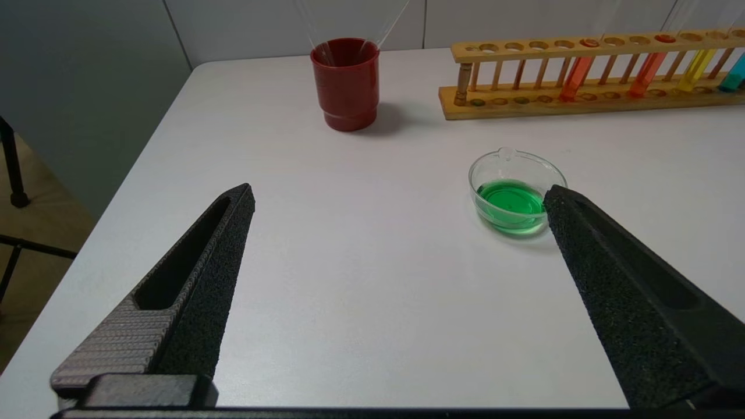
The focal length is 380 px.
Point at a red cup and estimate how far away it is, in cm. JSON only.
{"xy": [345, 81], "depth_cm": 42.8}
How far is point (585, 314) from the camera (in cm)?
29.8
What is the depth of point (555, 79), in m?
0.540
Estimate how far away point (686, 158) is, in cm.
41.9
